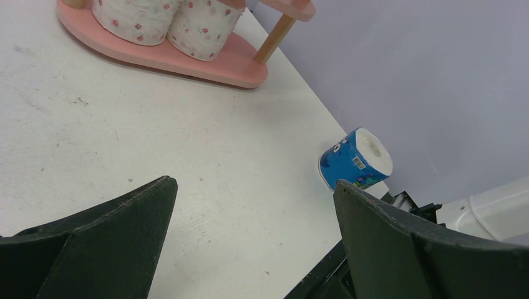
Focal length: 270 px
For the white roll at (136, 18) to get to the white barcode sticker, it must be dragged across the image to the right.
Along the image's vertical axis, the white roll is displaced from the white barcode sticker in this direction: up.
